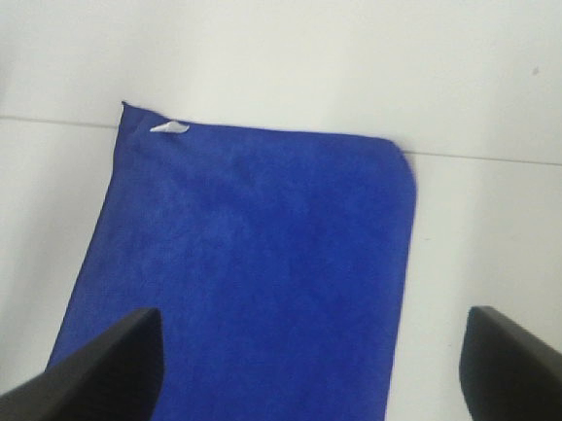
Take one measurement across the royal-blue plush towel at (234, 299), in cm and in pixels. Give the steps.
Physical size: about 33.0 cm
Opposite edges: (78, 278), (398, 321)
Size in pixels = sqrt((398 - 78)^2 + (321 - 278)^2) = 323 px
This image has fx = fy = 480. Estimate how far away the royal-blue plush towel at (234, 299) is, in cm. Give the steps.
Depth = focal length * physical size / size in pixels = 480 * 33.0 / 323 = 49.0 cm
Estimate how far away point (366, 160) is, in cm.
48.5
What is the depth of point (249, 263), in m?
0.480
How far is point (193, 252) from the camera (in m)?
0.495
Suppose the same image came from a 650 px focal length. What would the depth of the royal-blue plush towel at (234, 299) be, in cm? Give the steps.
Depth = focal length * physical size / size in pixels = 650 * 33.0 / 323 = 66.4 cm
